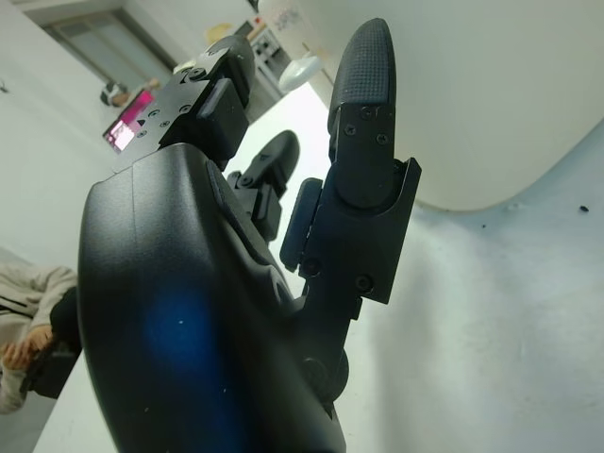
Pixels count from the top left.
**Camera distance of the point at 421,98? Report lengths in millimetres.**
116

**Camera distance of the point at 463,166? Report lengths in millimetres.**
132

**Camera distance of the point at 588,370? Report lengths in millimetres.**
87

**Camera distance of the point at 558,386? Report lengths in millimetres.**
90

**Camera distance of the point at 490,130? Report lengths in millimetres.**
123

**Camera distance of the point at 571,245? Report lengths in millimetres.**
111

